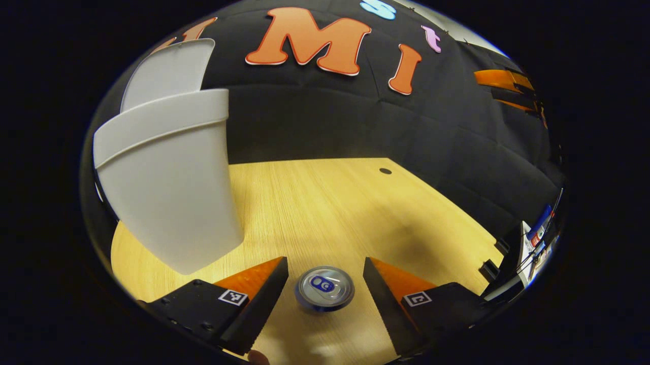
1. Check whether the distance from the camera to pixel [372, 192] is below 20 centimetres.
no
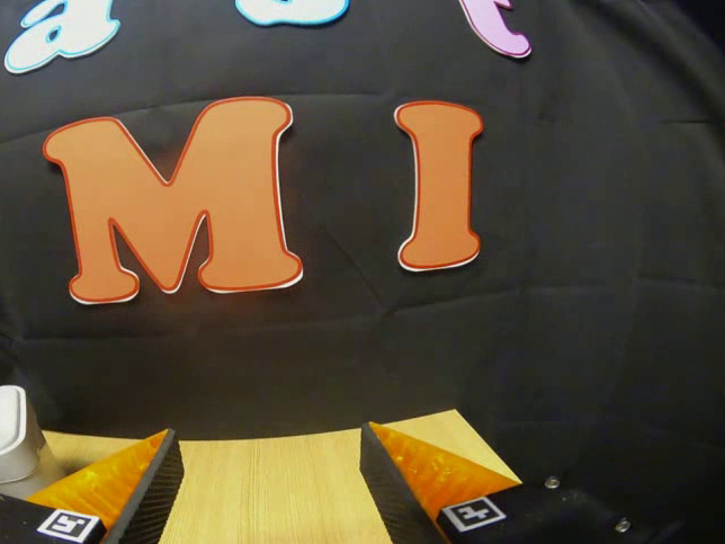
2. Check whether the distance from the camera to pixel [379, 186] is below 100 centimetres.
yes
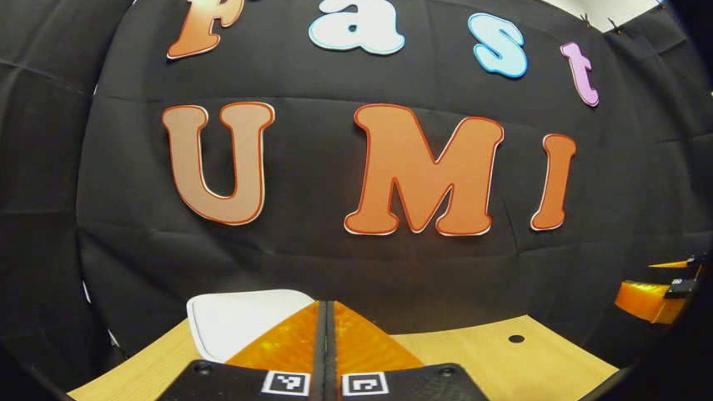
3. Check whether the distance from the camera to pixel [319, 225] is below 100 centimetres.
yes
